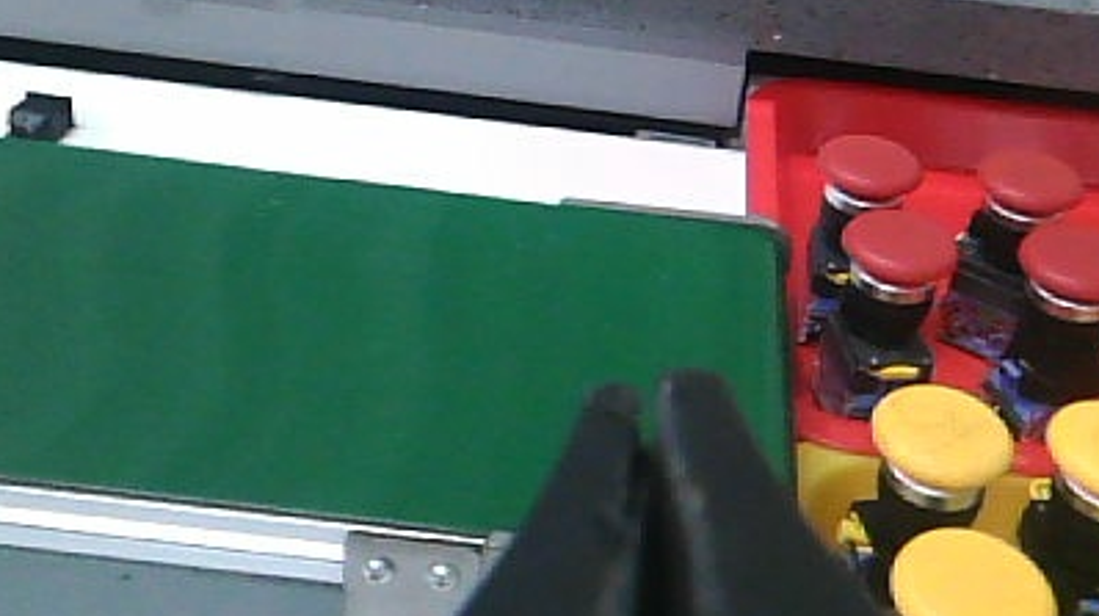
Input: With x growing to the right, is centre_x minus the yellow button at pixel 945,443's x greater than zero?
Output: no
Input: If the robot turned its wrist camera as little as possible so that the yellow button at pixel 945,443 ended up dead centre, would it turn right or left?
Output: right
